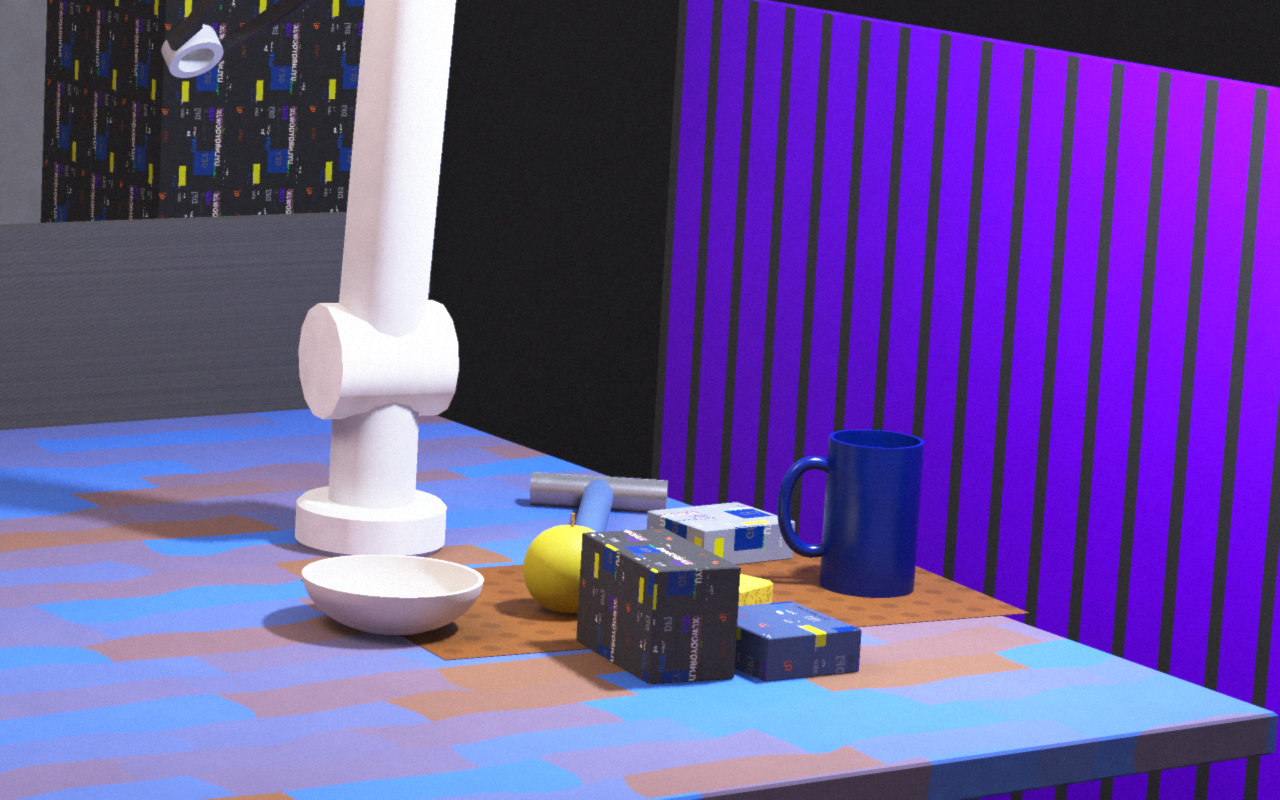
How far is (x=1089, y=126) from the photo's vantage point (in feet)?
10.613

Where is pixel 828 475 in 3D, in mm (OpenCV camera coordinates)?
(141, 56, 2937)

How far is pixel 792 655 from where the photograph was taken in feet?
8.775

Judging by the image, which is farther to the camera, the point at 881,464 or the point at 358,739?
the point at 881,464

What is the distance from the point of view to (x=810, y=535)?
358.1 cm

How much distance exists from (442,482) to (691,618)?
0.640m

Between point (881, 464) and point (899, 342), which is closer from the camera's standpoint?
point (881, 464)

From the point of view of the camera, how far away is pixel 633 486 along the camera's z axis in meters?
3.164

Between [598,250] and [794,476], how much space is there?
4.201 m

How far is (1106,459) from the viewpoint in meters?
3.242

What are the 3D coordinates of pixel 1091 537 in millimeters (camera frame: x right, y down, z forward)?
(375, 114, 3263)

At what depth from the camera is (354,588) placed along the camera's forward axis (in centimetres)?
279.7

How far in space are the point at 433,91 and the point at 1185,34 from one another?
11.637 ft

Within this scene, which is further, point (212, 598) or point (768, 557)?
point (768, 557)

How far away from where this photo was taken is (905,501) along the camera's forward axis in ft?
9.583

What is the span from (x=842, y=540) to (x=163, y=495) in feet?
1.878

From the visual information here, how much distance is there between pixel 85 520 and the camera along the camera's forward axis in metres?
3.033
